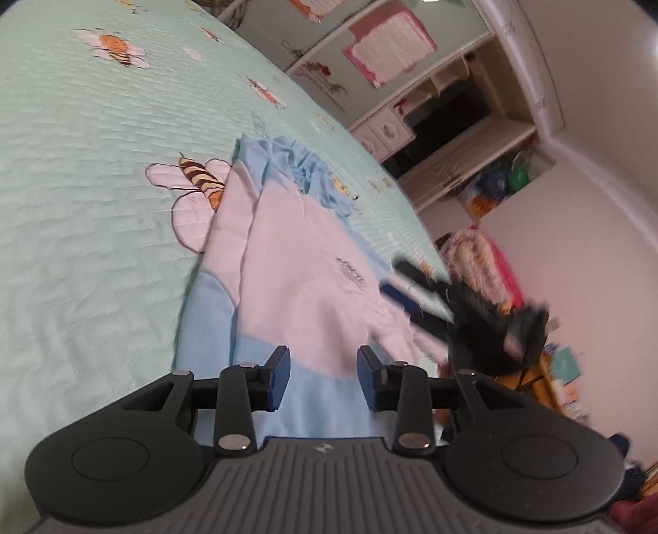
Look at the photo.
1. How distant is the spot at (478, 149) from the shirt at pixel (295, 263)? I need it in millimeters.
The shirt at pixel (295, 263) and the spot at (478, 149) are 2956 millimetres apart.
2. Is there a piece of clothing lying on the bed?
Yes, a piece of clothing is lying on the bed.
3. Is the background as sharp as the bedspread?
No, the background on the right looks softer and blurrier than the bedspread.
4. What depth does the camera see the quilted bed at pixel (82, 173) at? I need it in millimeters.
The scene depth at the quilted bed at pixel (82, 173) is 162 millimetres.
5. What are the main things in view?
A quilted bed, a pink and blue top, black grippers, and a cabinet with shelves.
